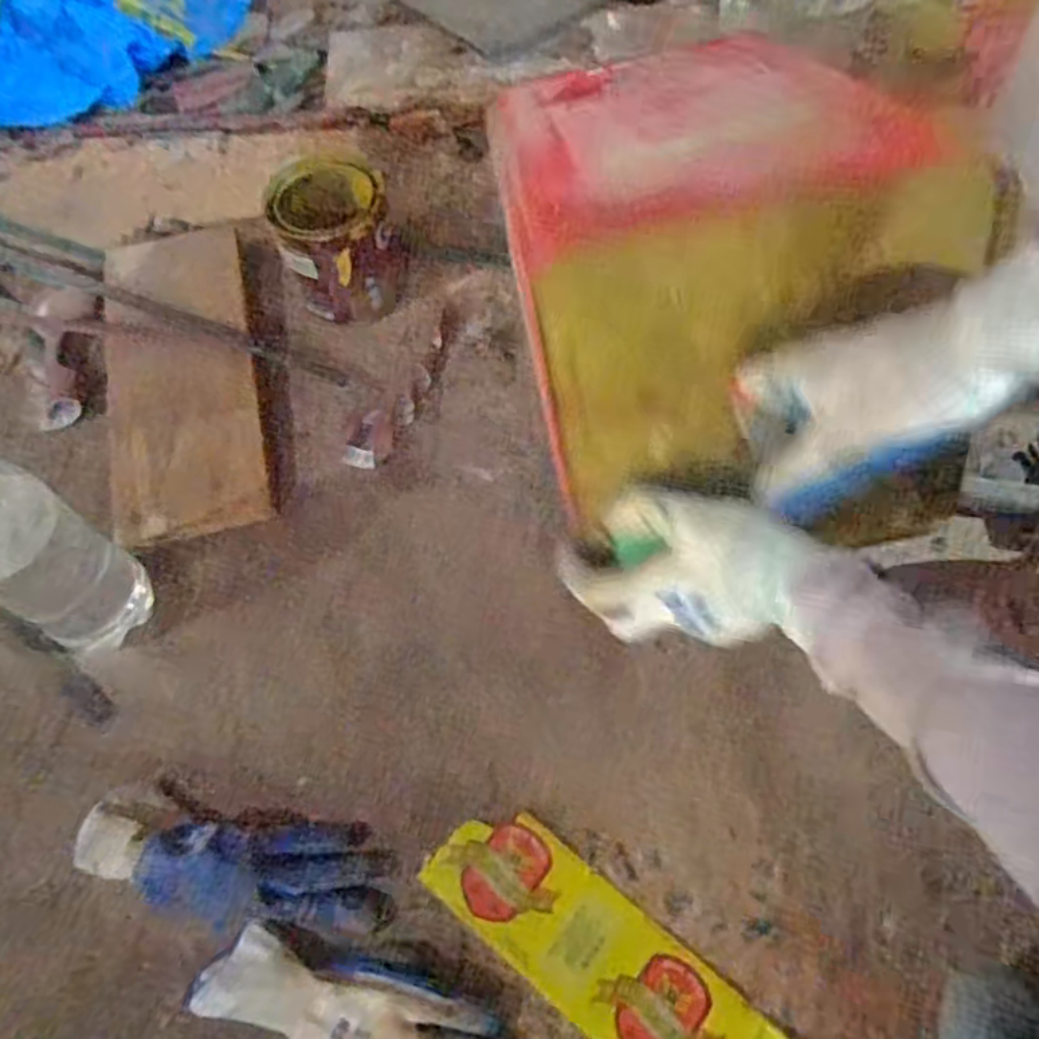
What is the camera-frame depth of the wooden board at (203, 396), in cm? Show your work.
Edges: (187, 231), (201, 535)
Physical size across the view ≈ 28.8 cm
Apparent size = √((201 - 187)² + (535 - 231)²) = 304 px
Focal length ≈ 810 px
Depth = focal length · physical size / apparent size = 810 · 28.8 / 304 = 76.7 cm
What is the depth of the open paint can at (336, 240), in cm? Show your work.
Edges: (309, 157), (365, 321)
Physical size across the view ≈ 17.0 cm
Apparent size = √((365 - 309)² + (321 - 157)²) = 173 px
Depth = focal length · physical size / apparent size = 810 · 17.0 / 173 = 79.6 cm
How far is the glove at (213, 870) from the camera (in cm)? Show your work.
Edges: (73, 863), (388, 893)
Physical size across the view ≈ 21.9 cm
Apparent size = √((388 - 73)² + (893 - 863)²) = 316 px
Depth = focal length · physical size / apparent size = 810 · 21.9 / 316 = 56.1 cm
